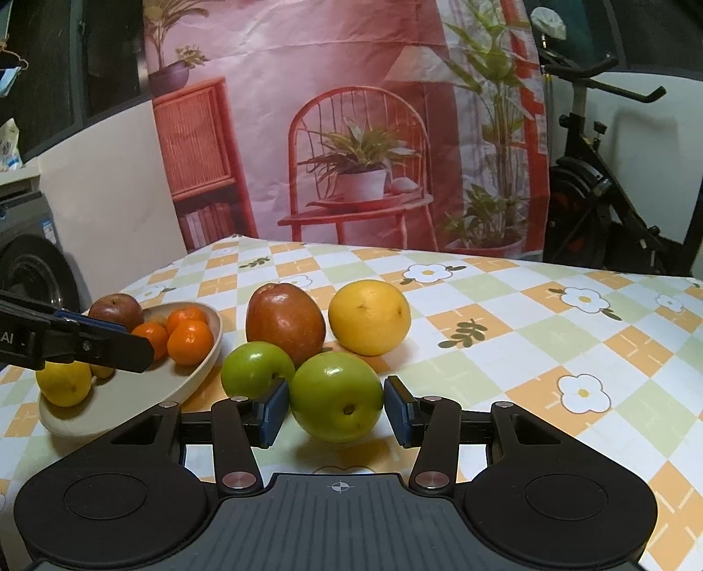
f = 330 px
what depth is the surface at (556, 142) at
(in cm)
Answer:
~91.6 cm
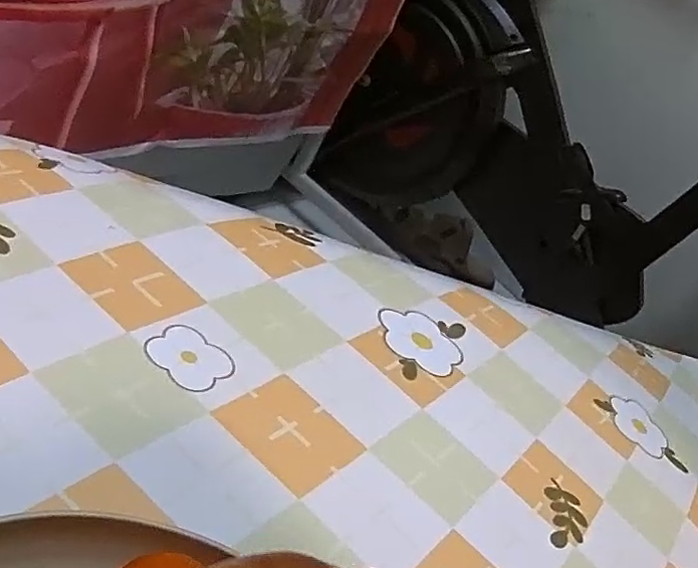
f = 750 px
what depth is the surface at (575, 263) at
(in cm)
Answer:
~131.4 cm
